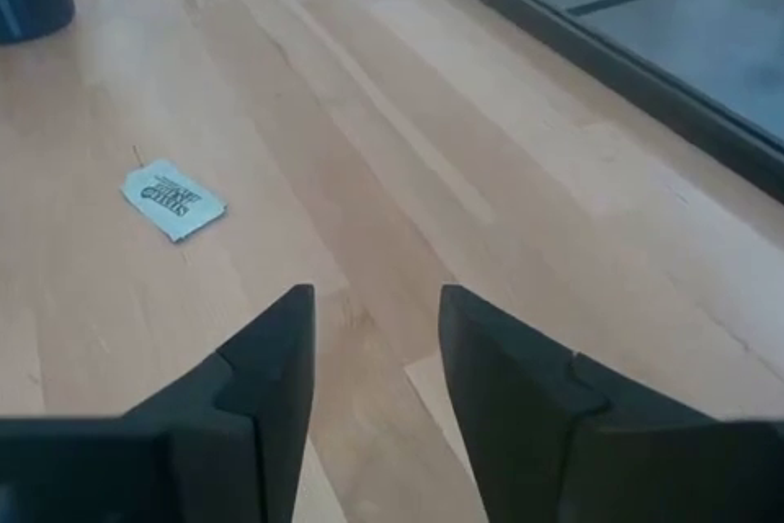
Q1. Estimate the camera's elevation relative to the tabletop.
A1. It's 21.0 cm up.

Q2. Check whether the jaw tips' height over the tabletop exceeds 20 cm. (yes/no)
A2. No.

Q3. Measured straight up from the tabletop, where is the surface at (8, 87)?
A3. It's 0.0 cm up.

